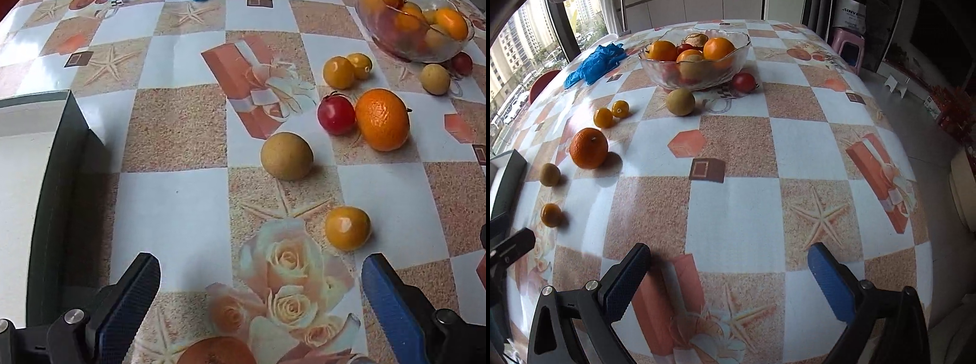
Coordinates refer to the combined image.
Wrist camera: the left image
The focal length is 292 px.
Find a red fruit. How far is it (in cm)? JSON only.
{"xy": [335, 113], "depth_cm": 16.3}
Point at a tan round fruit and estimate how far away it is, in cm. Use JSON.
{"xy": [287, 156], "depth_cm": 14.2}
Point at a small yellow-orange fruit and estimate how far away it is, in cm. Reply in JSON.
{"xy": [347, 227], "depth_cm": 12.9}
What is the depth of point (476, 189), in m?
0.167
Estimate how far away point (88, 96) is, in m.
0.178
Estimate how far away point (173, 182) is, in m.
0.153
